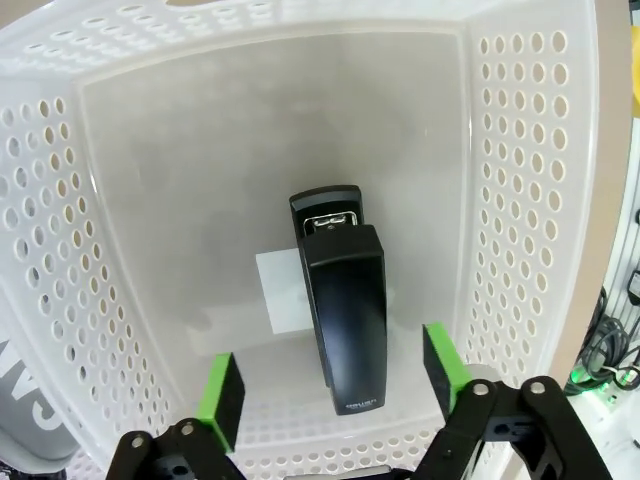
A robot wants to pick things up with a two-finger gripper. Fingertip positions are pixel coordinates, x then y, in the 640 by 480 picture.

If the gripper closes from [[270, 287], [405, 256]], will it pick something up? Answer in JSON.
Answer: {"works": true}

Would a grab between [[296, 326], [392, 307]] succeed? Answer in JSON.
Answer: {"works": true}

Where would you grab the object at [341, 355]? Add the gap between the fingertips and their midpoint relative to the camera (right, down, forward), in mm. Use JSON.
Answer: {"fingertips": [[294, 324], [394, 304]], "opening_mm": 51, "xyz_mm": [12, 34, 175]}

